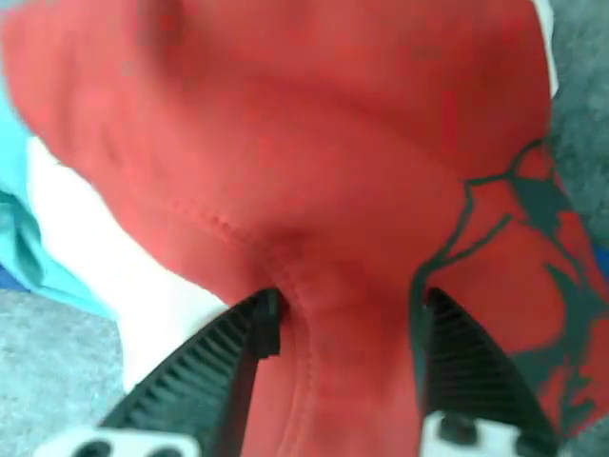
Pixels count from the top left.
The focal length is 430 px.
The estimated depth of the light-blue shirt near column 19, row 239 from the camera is 0.196 m.
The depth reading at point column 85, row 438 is 0.073 m.
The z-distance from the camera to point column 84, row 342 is 0.250 m.
